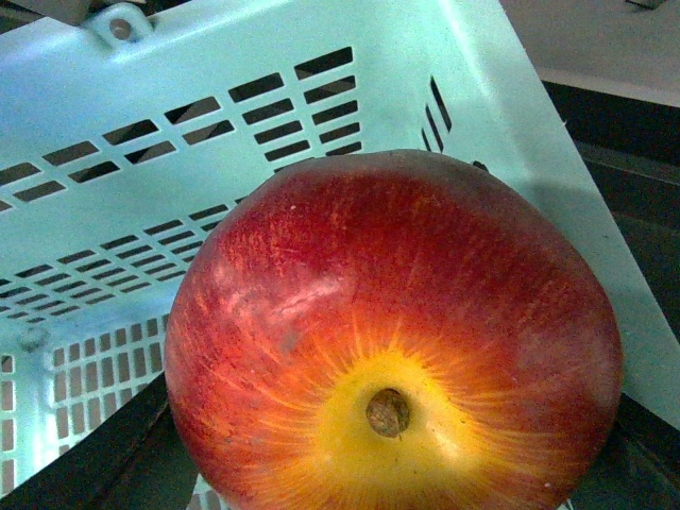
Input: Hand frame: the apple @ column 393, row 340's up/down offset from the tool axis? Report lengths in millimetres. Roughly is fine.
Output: 29 mm up
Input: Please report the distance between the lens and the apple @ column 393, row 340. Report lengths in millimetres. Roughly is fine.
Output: 61 mm
